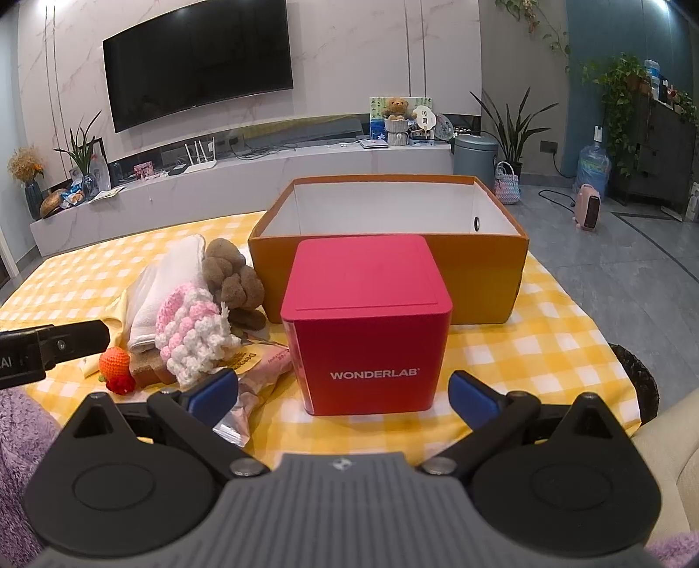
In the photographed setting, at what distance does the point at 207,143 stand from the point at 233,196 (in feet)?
1.398

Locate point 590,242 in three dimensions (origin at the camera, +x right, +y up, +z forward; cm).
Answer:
(128.0, 27.9, 133.9)

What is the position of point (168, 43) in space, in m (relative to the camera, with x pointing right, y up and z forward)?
(-1.033, 1.481, 1.267)

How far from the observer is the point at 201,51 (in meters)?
1.346

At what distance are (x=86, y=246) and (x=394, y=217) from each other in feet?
7.711

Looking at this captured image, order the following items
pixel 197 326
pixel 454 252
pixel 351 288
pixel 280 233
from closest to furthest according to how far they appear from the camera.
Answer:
pixel 351 288 < pixel 197 326 < pixel 454 252 < pixel 280 233

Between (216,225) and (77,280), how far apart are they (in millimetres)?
344

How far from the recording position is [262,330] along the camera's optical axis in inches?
14.90

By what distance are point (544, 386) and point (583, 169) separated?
2.390m

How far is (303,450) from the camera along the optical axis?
0.822 feet

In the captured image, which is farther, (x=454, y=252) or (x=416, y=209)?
(x=416, y=209)

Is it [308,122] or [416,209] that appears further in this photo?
[308,122]

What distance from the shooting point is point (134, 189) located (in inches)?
64.64

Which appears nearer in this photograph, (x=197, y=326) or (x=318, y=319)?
(x=318, y=319)

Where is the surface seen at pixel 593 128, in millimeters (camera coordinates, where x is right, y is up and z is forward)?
(1925, 1305, 1738)

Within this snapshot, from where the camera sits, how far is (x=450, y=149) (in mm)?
1670

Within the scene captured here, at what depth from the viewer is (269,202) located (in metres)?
1.798

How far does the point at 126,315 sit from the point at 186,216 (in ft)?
5.470

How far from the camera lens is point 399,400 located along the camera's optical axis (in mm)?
265

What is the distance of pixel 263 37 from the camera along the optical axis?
135.1cm

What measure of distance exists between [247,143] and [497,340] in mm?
1951

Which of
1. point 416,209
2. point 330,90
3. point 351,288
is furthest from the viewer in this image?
point 330,90

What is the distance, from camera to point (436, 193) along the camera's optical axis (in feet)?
1.554
